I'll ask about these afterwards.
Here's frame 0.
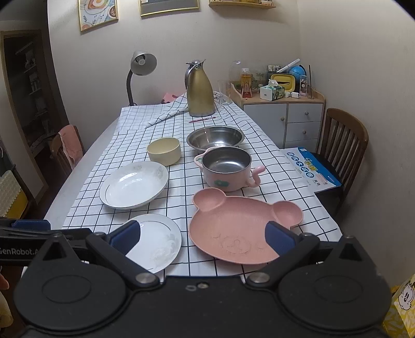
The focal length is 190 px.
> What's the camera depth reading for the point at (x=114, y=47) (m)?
1.001 meters
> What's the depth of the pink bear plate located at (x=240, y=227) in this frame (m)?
0.386 meters
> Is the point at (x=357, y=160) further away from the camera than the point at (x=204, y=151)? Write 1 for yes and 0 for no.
1
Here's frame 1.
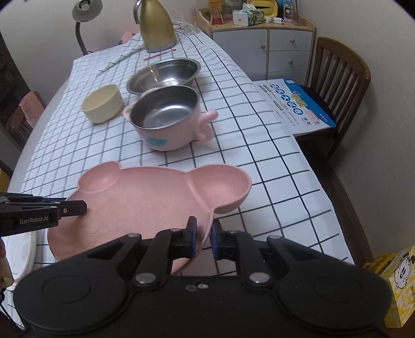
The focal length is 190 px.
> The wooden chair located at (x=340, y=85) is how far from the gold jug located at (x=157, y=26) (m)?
0.891 meters
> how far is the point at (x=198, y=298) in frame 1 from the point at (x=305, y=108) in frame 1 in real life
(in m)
0.955 meters
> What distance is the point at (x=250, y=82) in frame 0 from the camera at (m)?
1.050 meters
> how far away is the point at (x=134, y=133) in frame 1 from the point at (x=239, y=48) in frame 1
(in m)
0.750 meters
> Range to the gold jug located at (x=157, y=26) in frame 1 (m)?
0.581 meters
